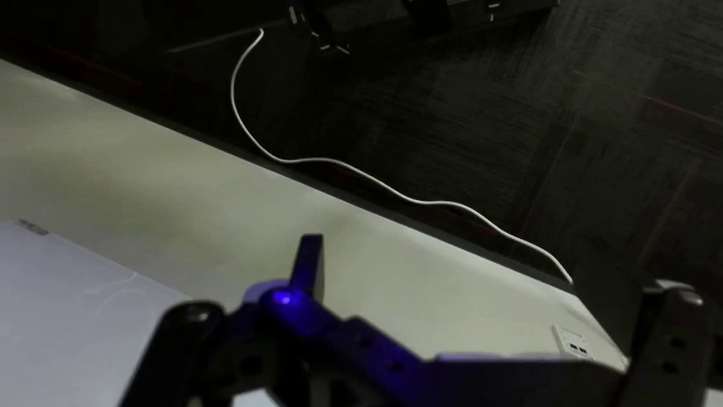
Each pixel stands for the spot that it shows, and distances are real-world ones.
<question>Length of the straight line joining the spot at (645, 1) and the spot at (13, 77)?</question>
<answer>1.59 m</answer>
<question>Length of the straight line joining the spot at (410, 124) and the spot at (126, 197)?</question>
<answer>0.73 m</answer>
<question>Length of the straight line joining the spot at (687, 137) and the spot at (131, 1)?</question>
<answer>1.54 m</answer>
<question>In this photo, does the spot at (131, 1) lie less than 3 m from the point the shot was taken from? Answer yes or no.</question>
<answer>Yes</answer>
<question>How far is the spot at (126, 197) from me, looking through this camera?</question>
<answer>0.82 m</answer>
